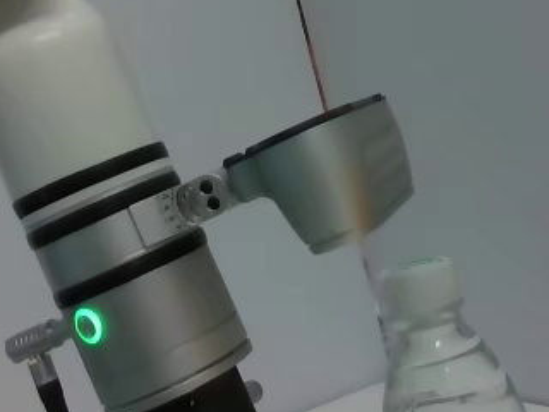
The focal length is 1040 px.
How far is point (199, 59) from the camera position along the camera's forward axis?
36.33 inches

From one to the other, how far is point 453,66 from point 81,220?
0.453m

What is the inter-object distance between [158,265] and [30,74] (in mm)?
87

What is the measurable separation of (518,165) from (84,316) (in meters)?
0.430

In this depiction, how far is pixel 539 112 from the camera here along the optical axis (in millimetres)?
704

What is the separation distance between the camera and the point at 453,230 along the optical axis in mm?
839

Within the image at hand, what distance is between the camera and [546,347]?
771 mm

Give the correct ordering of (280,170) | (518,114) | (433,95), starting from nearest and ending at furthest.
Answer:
(280,170) → (518,114) → (433,95)

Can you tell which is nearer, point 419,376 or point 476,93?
point 419,376

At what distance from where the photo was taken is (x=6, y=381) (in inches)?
33.71

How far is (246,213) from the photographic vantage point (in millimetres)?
936

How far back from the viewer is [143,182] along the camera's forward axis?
15.58 inches

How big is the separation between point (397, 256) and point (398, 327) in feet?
1.640

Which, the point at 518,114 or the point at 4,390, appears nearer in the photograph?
the point at 518,114

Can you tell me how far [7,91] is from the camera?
1.298 feet

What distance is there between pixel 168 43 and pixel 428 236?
28.1 centimetres

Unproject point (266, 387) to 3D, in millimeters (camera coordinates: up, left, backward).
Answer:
(-160, 7, -938)

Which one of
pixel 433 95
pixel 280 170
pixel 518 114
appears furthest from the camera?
pixel 433 95

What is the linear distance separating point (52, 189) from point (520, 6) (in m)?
0.410

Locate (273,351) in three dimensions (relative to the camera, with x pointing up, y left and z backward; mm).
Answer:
(-129, 1, -942)

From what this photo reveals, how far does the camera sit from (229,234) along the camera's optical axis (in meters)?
0.929

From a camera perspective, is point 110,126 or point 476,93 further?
point 476,93

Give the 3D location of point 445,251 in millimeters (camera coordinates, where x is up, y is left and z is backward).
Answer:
(-38, -141, -858)
